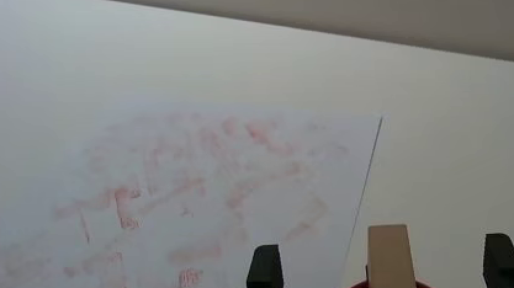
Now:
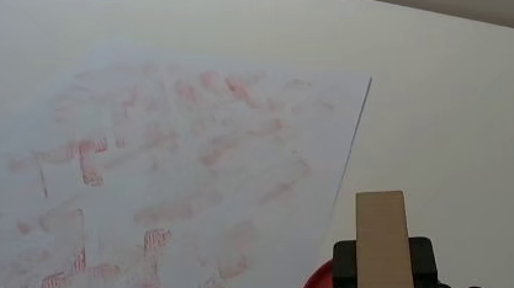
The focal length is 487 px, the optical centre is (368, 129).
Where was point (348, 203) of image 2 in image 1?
[362, 236]
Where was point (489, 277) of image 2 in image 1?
out of view
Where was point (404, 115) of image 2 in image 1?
[413, 150]
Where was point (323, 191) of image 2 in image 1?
[340, 226]
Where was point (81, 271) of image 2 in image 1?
out of view
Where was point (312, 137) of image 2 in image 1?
[327, 176]
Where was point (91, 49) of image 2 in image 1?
[121, 103]
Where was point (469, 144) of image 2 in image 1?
[474, 176]
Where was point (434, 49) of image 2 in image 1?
[438, 86]
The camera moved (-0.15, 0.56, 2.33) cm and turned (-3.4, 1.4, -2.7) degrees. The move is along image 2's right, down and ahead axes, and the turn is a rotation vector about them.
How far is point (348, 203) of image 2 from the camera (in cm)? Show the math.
In image 1: (362, 236)
Lens distortion: small
Corrected for the turn = (362, 236) rotated by (3.4, -1.4, 2.7) degrees = (346, 205)
Parallax in x = 346 - 348 = -2 px, too small to triangulate
Depth by eye: about 26.2 cm
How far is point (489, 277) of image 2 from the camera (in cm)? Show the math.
In image 1: out of view, so can't triangulate
Depth by eye: about 23.1 cm
